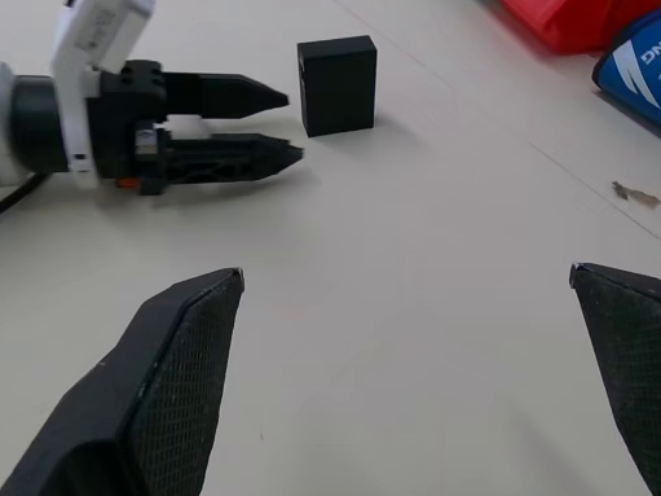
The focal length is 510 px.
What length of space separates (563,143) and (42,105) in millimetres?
295

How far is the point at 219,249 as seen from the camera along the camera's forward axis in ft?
0.850

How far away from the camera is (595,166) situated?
30.2 cm

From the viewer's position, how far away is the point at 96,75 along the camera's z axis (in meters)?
0.243

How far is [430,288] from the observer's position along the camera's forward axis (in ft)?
0.789

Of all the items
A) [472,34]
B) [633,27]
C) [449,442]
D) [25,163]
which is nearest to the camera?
[449,442]

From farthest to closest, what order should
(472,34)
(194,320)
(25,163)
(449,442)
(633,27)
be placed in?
(472,34)
(633,27)
(25,163)
(449,442)
(194,320)

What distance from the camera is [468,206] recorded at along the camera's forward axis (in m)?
0.279

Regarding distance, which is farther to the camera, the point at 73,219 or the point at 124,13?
the point at 73,219

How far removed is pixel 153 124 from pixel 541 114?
0.811 ft

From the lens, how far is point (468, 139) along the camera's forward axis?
1.052 ft

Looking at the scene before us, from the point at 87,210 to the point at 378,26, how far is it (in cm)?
27.9

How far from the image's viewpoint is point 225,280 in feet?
0.309

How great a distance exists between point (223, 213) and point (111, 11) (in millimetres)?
106

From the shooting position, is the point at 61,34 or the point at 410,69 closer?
the point at 61,34

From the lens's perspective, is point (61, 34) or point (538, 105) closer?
point (61, 34)

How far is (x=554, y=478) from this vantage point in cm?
15.7

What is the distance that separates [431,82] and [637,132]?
143mm

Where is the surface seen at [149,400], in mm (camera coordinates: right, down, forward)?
(-22, 18, 63)

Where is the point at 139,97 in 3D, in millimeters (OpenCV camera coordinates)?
(-92, -73, 251)

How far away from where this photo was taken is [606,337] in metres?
0.088

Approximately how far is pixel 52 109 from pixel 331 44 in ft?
0.494

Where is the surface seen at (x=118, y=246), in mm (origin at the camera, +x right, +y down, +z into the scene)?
(-106, -1, 261)
